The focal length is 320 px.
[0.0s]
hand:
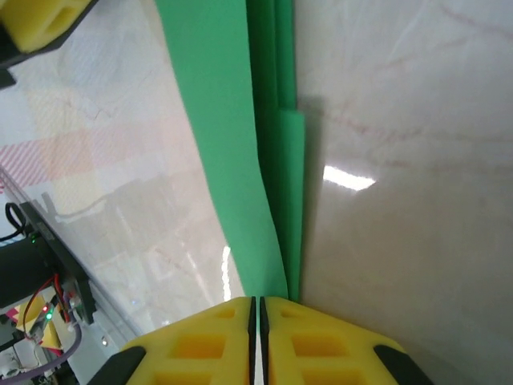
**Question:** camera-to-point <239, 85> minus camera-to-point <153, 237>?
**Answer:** -3.1 inches.

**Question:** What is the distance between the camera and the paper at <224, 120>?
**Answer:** 3.2 inches.

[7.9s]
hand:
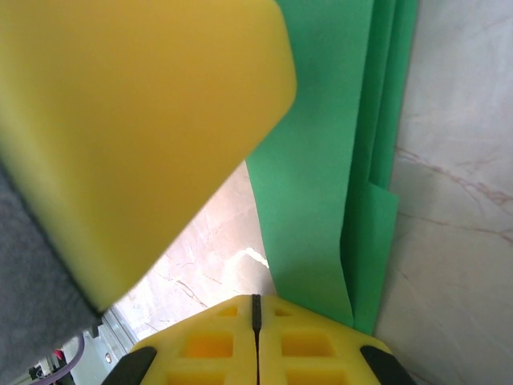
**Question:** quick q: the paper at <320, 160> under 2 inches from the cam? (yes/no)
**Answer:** No.

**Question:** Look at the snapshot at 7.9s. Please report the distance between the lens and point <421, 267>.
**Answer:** 2.2 inches.

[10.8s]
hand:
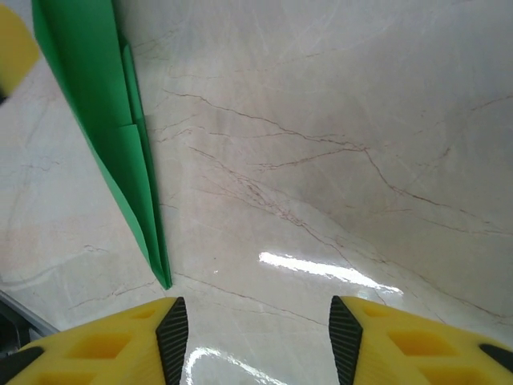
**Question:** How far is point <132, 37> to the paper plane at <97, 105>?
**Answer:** 1.6 inches.

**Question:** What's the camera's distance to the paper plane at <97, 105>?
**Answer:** 6.7 inches.

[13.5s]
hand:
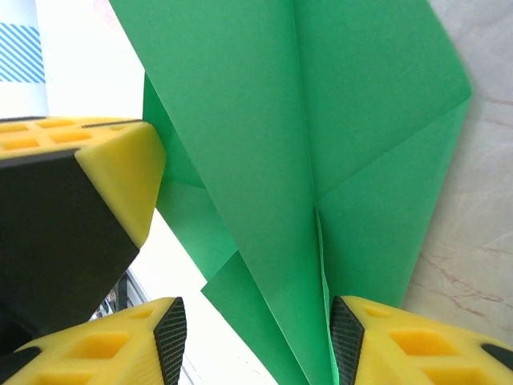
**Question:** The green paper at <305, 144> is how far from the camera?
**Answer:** 4.1 inches.

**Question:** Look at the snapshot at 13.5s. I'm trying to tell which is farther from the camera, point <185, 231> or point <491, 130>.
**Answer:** Point <185, 231>.

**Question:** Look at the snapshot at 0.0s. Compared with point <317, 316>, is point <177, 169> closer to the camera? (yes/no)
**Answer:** No.

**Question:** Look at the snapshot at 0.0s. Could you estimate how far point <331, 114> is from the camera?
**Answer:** 2.6 inches.

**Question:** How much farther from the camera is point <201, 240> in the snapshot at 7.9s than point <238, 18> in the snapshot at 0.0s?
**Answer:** 1.8 inches.

